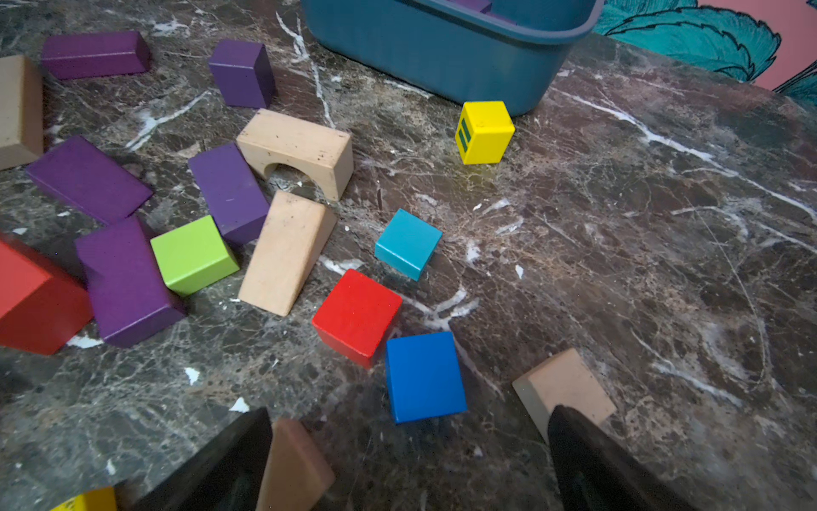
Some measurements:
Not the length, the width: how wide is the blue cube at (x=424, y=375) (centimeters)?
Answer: 3.1
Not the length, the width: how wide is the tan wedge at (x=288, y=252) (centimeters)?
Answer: 3.2
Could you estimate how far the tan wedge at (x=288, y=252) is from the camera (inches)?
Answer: 6.0
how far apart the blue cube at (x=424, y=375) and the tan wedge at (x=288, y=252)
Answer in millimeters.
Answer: 92
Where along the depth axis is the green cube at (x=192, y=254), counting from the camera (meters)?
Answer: 0.147
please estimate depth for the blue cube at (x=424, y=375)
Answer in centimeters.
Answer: 11.7
